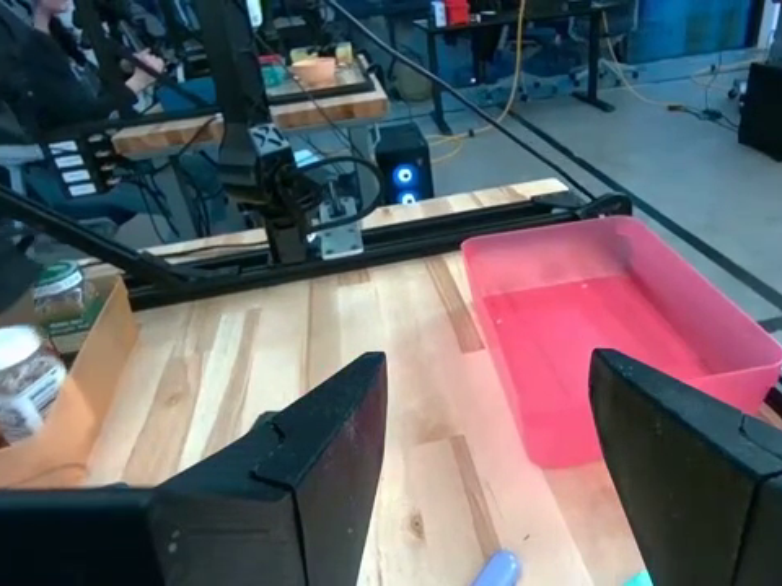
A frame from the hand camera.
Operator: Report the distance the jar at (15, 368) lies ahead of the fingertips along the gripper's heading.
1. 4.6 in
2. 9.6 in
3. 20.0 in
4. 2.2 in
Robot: 2.
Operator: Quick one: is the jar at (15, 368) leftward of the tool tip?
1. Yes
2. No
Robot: 1.
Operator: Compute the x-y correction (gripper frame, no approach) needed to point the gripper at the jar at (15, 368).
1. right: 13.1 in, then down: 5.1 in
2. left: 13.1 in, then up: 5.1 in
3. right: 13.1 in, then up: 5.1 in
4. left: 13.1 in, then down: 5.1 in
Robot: 4.
